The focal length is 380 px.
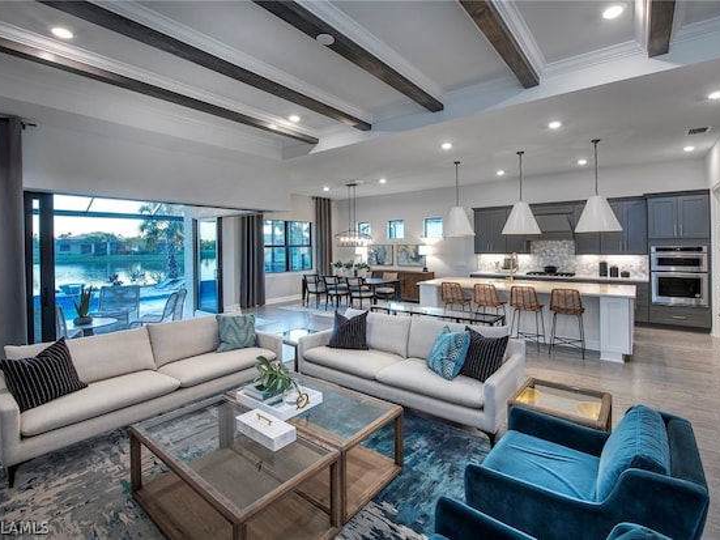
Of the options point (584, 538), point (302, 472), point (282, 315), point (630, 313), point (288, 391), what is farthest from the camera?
point (282, 315)

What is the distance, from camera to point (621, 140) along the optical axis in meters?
5.17

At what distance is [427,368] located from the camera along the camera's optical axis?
3375mm

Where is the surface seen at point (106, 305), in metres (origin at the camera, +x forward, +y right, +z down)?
(6.01, -3.88, 0.54)

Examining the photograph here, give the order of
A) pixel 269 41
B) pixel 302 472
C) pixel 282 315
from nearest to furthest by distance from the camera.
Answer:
pixel 302 472, pixel 269 41, pixel 282 315

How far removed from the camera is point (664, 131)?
4743mm

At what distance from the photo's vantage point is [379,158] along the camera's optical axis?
622cm

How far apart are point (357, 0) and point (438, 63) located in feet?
3.91

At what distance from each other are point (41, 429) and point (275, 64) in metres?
3.51

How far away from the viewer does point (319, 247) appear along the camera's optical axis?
1148cm

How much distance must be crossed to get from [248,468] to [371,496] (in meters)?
0.75

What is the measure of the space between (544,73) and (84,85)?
15.5 feet

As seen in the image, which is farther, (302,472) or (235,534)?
(302,472)

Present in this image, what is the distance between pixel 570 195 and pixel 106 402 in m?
8.34

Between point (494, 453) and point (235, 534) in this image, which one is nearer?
point (235, 534)

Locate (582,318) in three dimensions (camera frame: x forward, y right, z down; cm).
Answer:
(535, 327, 71)

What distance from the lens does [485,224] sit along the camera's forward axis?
8.77 meters

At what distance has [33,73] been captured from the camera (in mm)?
3817

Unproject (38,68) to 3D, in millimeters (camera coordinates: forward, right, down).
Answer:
(3737, -3030, -1905)

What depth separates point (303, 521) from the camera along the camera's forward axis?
2140 millimetres

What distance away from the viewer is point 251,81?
3.79 m

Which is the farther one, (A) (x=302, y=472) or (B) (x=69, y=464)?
(B) (x=69, y=464)

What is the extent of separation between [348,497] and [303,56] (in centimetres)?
363
